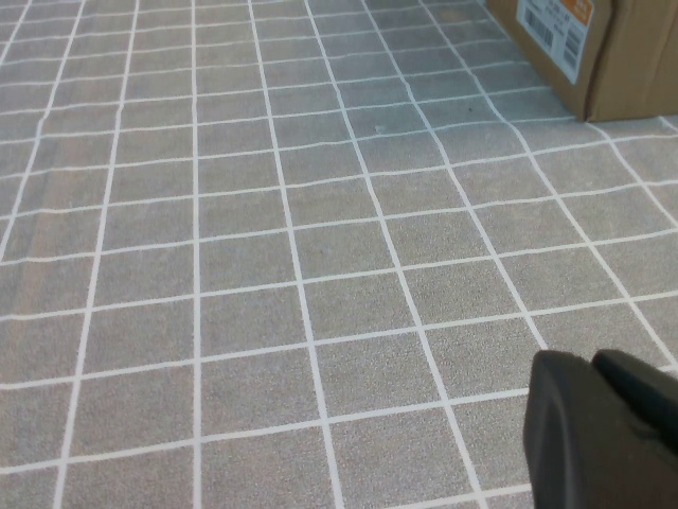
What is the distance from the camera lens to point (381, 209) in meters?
0.346

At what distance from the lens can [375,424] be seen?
0.249 m

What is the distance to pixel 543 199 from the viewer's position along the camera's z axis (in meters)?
0.348

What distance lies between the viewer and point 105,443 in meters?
0.246

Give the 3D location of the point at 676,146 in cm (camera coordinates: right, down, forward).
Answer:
(19.9, -7.1, 37.8)

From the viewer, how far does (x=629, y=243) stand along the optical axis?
0.321 m

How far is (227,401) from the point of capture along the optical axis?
25.8 cm

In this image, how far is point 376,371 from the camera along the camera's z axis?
267 mm

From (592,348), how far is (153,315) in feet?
0.633

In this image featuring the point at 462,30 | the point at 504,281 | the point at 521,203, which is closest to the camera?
the point at 504,281

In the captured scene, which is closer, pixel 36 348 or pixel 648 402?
pixel 648 402

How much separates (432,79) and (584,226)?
0.174 metres

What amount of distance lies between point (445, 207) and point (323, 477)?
0.168 meters

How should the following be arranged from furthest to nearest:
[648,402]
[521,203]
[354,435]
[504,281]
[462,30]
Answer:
[462,30]
[521,203]
[504,281]
[354,435]
[648,402]

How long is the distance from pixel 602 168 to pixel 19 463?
323 mm

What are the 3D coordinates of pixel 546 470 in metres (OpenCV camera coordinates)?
(0.034, 0.032, 0.104)

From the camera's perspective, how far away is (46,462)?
0.241 m

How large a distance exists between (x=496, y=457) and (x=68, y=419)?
16.5 cm

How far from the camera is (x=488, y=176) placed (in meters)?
0.364

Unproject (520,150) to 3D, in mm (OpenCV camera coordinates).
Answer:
(109, -70, 381)

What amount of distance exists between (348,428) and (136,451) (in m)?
0.080

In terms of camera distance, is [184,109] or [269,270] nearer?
[269,270]

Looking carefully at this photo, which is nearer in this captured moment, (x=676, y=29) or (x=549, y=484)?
(x=549, y=484)
